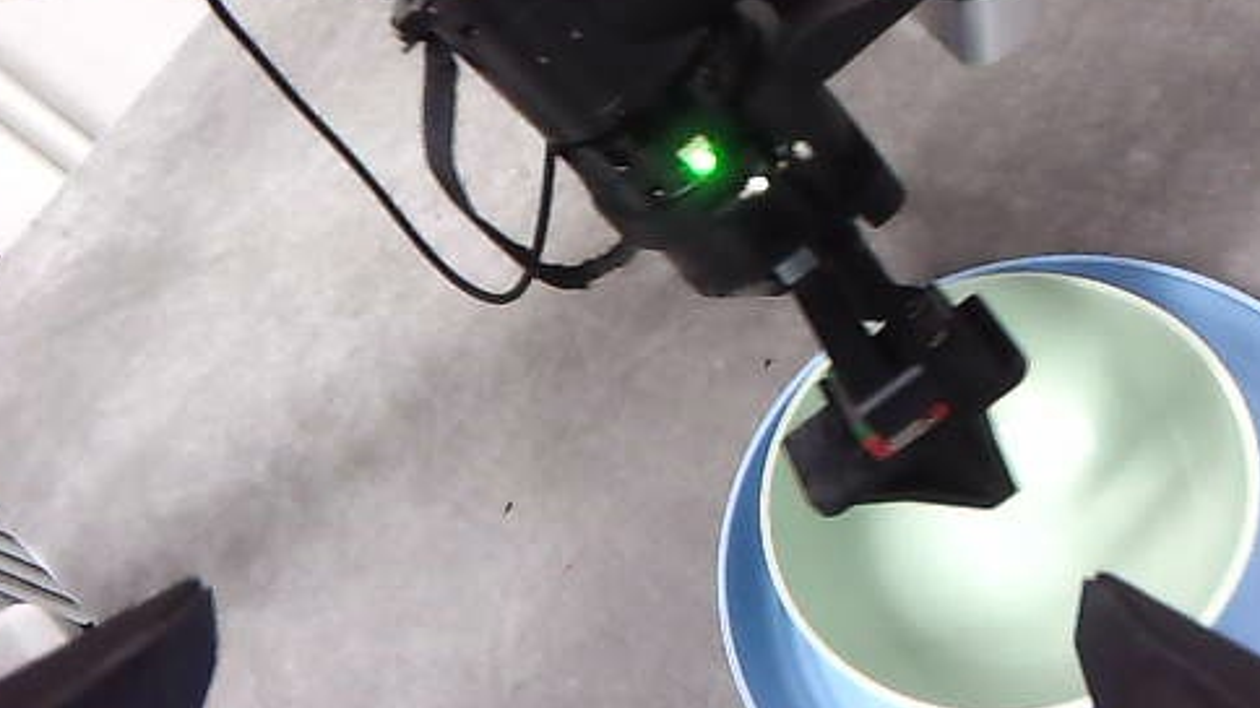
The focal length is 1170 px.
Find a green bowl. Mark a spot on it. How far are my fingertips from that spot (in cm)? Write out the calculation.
Where the fingertips would meet: at (654, 614), depth ≈ 12.3 cm
Green bowl: at (946, 607), depth ≈ 37.7 cm
Forward = object depth − fingertip depth = 37.7 − 12.3 = 25.4 cm
Right of the fingertips ≈ 9.6 cm
Down from the fingertips ≈ 5.9 cm
Straight-line distance = √(forward² + right² + down²) = √(25.4² + 9.6² + 5.9²) = 27.8 cm
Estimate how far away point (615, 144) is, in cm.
26.4
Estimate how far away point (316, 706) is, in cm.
47.4
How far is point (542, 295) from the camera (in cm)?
53.3
